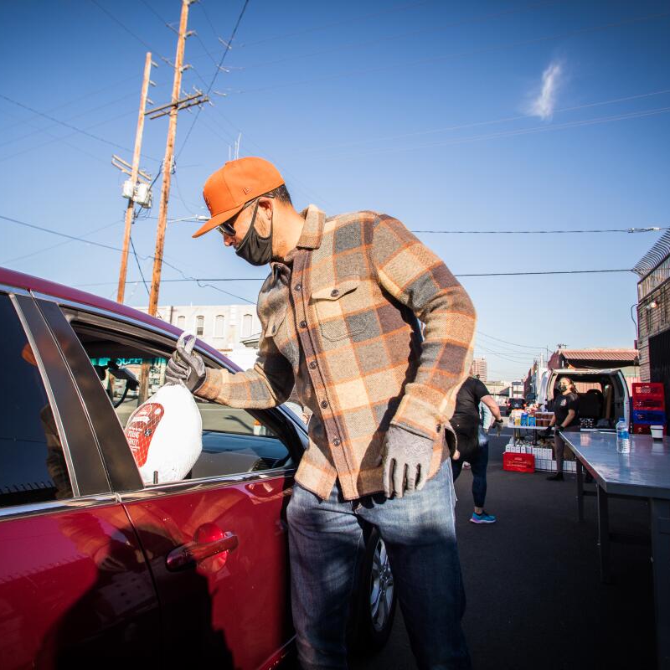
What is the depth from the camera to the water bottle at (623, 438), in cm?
467.6
